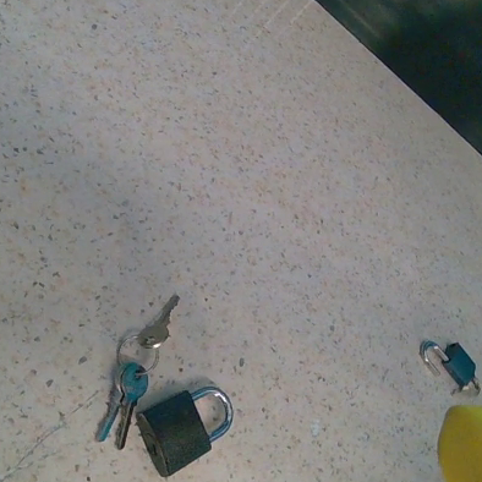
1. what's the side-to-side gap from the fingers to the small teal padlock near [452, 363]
Right: 199 millimetres
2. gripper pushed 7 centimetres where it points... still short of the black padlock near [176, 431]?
Yep
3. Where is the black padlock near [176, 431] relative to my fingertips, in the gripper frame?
Left: 12 millimetres, down: 106 millimetres and forward: 97 millimetres
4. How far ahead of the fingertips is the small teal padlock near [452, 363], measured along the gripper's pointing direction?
232 millimetres
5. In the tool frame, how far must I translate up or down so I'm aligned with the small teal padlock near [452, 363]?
Down: 175 millimetres
